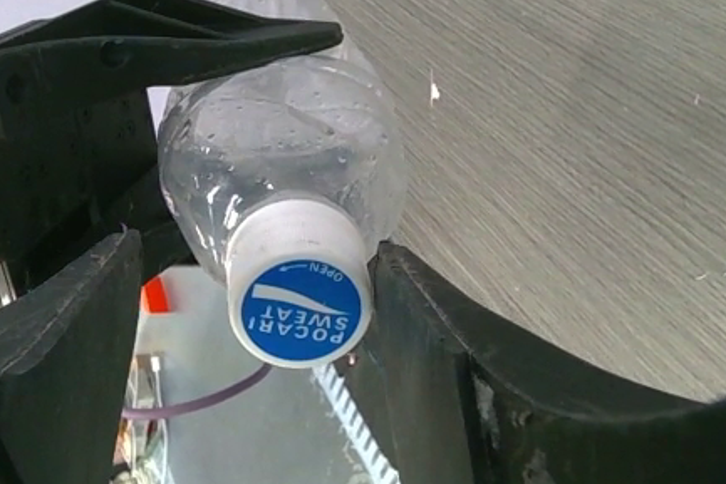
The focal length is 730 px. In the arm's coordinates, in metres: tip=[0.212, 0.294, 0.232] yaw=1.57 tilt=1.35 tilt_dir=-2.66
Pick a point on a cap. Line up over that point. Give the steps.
Cap: at (297, 252)
Spot straight below the gripper: (254, 251)
Error right in the image ≈ 0.012 m
Error up in the image ≈ -0.001 m
Image right, in the arm's axes = (cos(yaw), sin(yaw)) = (cos(1.57), sin(1.57)) = (0.001, 1.000)
Image up, in the arm's axes = (-sin(yaw), cos(yaw)) = (-1.000, 0.001)
Move = error right × image right + error up × image up = 0.012 × (0.001, 1.000) + (-0.001) × (-1.000, 0.001) = (0.001, 0.012) m
Target = tip + move = (0.212, 0.294) + (0.001, 0.012) = (0.213, 0.306) m
Distance to move = √(0.001² + 0.012²) = 0.012 m
Already lined up (within 0.02 m)? 0.012 < 0.02, so yes
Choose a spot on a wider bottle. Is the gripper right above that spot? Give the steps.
Wider bottle: at (282, 143)
Spot straight below the gripper: (254, 251)
Error right in the image ≈ -0.023 m, after correcting for the viewing angle (in raw pixels, the point is right of the landing spot)
Error up in the image ≈ 0.028 m
Image right, in the arm's axes = (cos(yaw), sin(yaw)) = (cos(1.57), sin(1.57)) = (0.001, 1.000)
Image up, in the arm's axes = (-sin(yaw), cos(yaw)) = (-1.000, 0.001)
Move = error right × image right + error up × image up = -0.023 × (0.001, 1.000) + 0.028 × (-1.000, 0.001) = (-0.028, -0.023) m
Target = tip + move = (0.212, 0.294) + (-0.028, -0.023) = (0.184, 0.271) m
Distance to move = √((-0.028)² + (-0.023)²) = 0.036 m
Lined up (within 0.02 m)? 0.036 ≥ 0.02, so no
